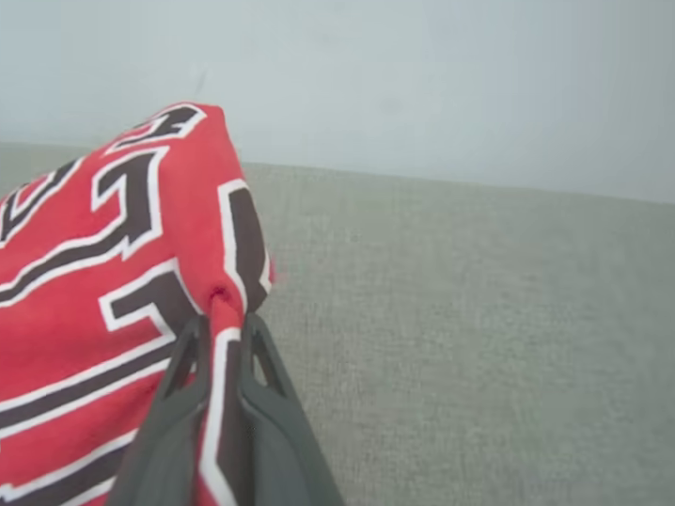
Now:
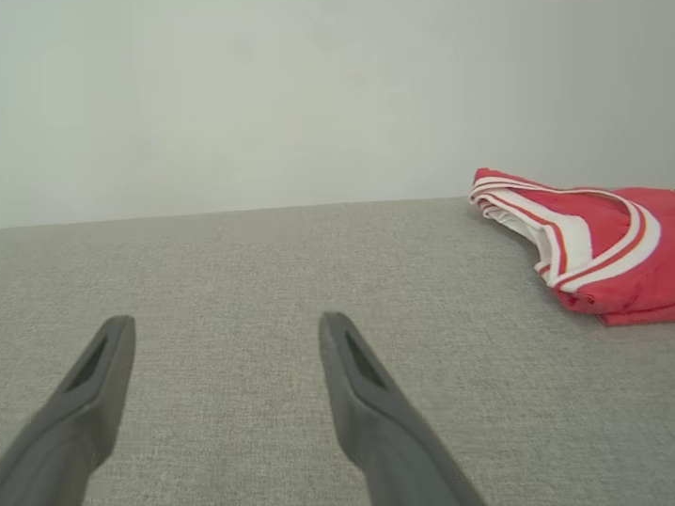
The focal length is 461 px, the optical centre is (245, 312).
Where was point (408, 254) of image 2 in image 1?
[433, 313]
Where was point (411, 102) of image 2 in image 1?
[463, 27]
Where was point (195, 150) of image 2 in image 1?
[160, 63]
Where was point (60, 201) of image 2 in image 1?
out of view
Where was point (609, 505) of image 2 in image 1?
out of view
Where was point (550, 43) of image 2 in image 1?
out of view
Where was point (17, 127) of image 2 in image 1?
out of view
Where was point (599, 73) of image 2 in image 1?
out of view
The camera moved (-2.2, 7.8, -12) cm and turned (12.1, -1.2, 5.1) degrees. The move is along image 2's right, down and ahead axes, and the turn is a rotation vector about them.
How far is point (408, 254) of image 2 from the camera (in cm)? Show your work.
Match in image 1: (433, 313)
Lens distortion: small
Corrected for the turn = (433, 313) rotated by (-12.1, 1.2, -5.1) degrees = (452, 394)
Disparity in y = 394 - 254 = 140 px
Pixels from centre = 394 - 312 = 82 px
Depth = (focal length * move down - pixels from centre * move ahead) / disparity = (461 * 7.8 - 82 * (-12)) / 140 = (3595.8 - (-984)) / 140 = 4579.8 / 140 = 32.7 cm
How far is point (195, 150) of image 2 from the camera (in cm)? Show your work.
Match in image 1: (160, 63)
Lens distortion: small
Corrected for the turn = (160, 63) rotated by (-12.1, 1.2, -5.1) degrees = (161, 185)
Disparity in y = 185 - 150 = 35 px
Pixels from centre = 185 - 312 = -127 px
Depth = (focal length * move down - pixels from centre * move ahead) / disparity = (461 * 7.8 - (-127) * (-12)) / 35 = (3595.8 - 1524) / 35 = 2071.8 / 35 = 59.2 cm
